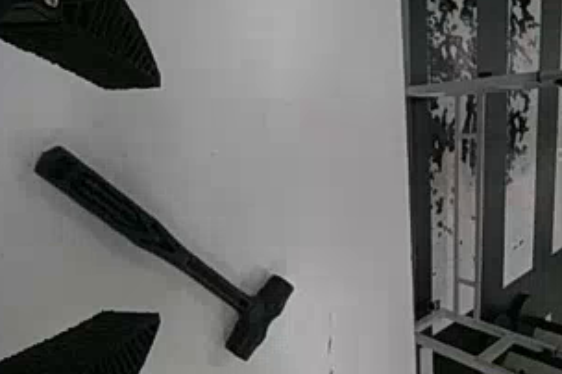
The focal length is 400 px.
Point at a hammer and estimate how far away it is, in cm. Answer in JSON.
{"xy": [60, 169], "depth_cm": 23.0}
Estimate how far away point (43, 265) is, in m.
0.24
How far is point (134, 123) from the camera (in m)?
0.27
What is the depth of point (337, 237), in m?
0.40
